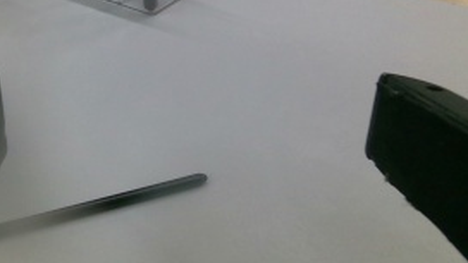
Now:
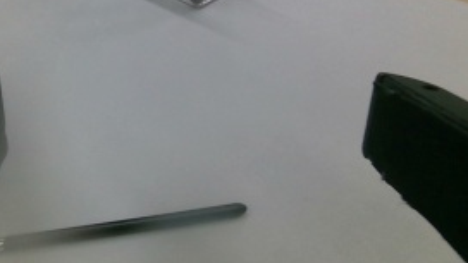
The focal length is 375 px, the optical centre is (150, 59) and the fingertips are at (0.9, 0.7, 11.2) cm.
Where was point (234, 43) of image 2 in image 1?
[189, 42]
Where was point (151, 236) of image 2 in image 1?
[124, 212]
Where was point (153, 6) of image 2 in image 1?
[110, 16]
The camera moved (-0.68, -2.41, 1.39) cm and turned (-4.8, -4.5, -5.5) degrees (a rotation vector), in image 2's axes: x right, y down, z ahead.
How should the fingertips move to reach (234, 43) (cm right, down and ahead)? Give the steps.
In image 1: (189, 42)
Lens distortion: small
Without the rotation = (189, 42) rotated by (4.8, 4.5, 5.5) degrees = (222, 15)
Disparity in y = 15 - 43 = -28 px
Pixels from centre = 15 - 59 = -44 px
Depth = (focal length · move down - pixels from centre · move ahead) / disparity = (375 · (-2.41) - (-44) · 1.39) / (-28) = (-903.75 - (-61.16)) / (-28) = -842.59 / (-28) = 30.1 cm
Right of the camera = (x - centre x) · depth / focal length = (234 - 150) · 30.1 / 375 = 6.7 cm
Down from the camera = (y - centre y) · depth / focal length = (43 - 59) · 30.1 / 375 = -1.3 cm
Offset = (right, down, depth) - fingertips = (6.7, -1.3, 30.1) - (0.9, 0.7, 11.2) = (5.8, -2.0, 18.9) cm
Between the fingers? no
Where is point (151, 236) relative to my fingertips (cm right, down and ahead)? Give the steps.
In image 1: (124, 212)
Lens distortion: small
Without the rotation = (124, 212) rotated by (4.8, 4.5, 5.5) degrees = (141, 174)
Disparity in y = 174 - 236 = -62 px
Pixels from centre = 174 - 59 = 115 px
Depth = (focal length · move down - pixels from centre · move ahead) / disparity = (375 · (-2.41) - 115 · 1.39) / (-62) = (-903.75 - 159.85) / (-62) = -1063.6 / (-62) = 17.2 cm
Right of the camera = (x - centre x) · depth / focal length = (151 - 150) · 17.2 / 375 = 0.0 cm
Down from the camera = (y - centre y) · depth / focal length = (236 - 59) · 17.2 / 375 = 8.1 cm
Offset = (right, down, depth) - fingertips = (0.0, 8.1, 17.2) - (0.9, 0.7, 11.2) = (-0.9, 7.4, 6.0) cm
Between the fingers? no
